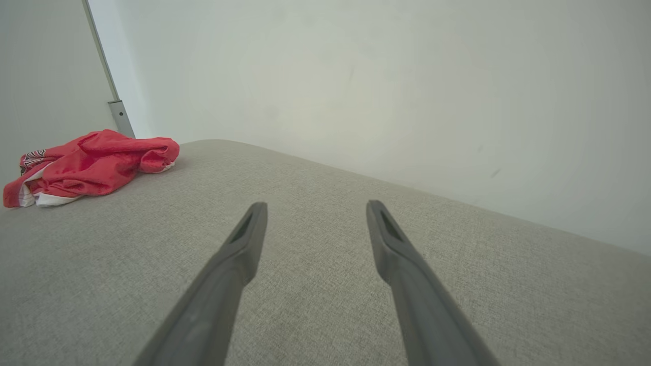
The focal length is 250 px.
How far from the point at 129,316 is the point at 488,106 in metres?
0.474

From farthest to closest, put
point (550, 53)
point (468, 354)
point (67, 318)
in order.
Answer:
1. point (550, 53)
2. point (67, 318)
3. point (468, 354)

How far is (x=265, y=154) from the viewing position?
0.449 metres

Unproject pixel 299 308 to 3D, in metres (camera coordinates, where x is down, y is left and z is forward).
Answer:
(0.071, 0.017, 0.163)

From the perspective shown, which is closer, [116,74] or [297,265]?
[297,265]

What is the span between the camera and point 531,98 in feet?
1.090

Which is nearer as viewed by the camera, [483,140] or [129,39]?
[483,140]

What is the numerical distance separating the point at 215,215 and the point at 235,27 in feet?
1.683

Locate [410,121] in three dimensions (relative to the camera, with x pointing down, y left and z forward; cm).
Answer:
(-13.8, -14.6, 43.0)

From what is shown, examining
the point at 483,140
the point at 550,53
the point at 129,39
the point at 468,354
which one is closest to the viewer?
the point at 468,354

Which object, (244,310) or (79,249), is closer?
(244,310)

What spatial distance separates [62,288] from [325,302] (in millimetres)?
206

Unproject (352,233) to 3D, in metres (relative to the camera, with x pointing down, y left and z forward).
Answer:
(0.029, -0.024, 0.230)

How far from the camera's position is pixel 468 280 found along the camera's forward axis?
0.596 feet

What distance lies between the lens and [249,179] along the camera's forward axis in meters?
0.330

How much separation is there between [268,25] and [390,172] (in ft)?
1.294

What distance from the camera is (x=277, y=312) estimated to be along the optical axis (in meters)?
0.161

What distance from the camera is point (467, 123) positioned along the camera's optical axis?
386 millimetres

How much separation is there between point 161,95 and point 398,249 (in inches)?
39.00

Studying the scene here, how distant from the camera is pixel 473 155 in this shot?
1.305ft

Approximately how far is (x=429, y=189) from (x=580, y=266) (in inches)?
10.69

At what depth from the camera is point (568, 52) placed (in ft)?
0.965

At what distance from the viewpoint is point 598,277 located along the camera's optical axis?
0.608ft
